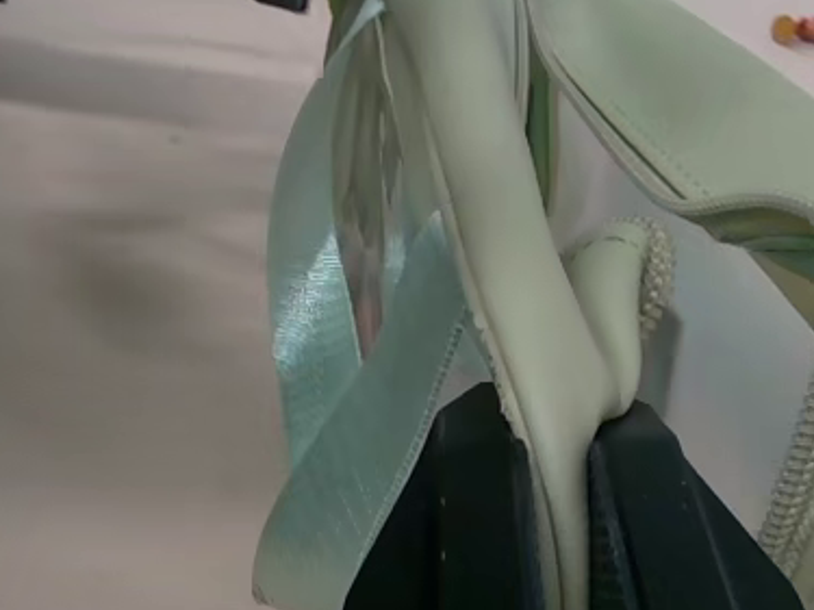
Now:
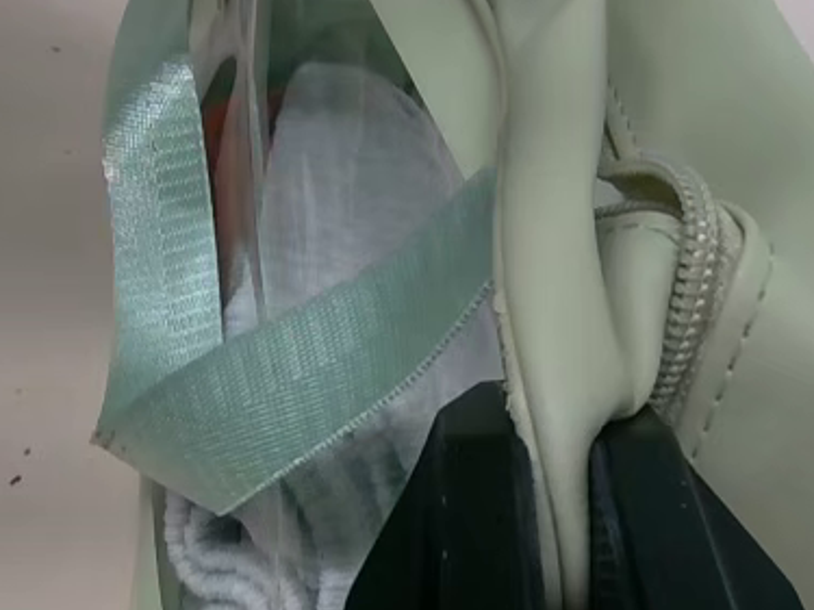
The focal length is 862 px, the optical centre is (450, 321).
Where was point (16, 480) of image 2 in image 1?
out of view
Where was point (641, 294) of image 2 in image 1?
moved
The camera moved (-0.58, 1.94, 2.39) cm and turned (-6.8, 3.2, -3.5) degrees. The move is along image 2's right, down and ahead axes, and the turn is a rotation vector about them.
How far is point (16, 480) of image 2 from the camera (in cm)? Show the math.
Match in image 1: out of view, so can't triangulate
Depth ~ 20.2 cm
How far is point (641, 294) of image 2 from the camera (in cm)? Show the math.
Match in image 1: it moved, so can't triangulate
Depth ~ 8.9 cm
